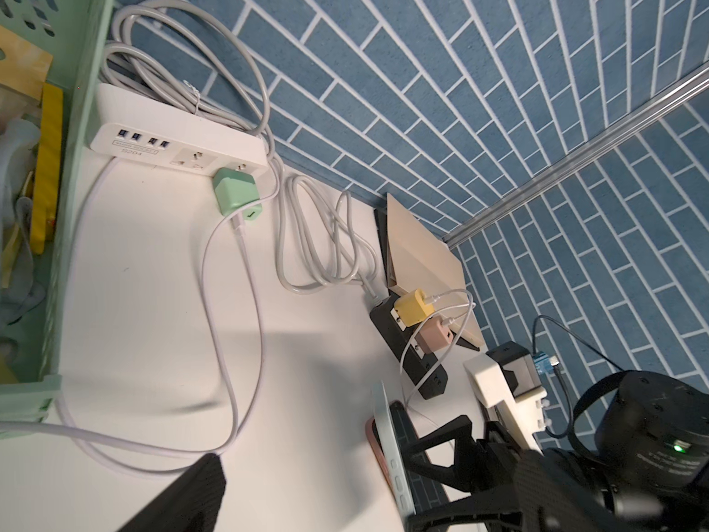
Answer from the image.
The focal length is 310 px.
[INFO] the point at (185, 73) or the point at (404, 138) farther away: the point at (404, 138)
[INFO] estimated 3D distance, the point at (185, 73) to the point at (404, 138): 33.4 centimetres
[INFO] depth at the point at (404, 115): 50.9 centimetres
[INFO] camera depth of the point at (77, 473): 18.9 centimetres
[INFO] est. distance the point at (292, 399) to the point at (480, 53): 50.0 centimetres
[INFO] depth gap the point at (292, 399) vs the point at (685, 389): 12.2 centimetres
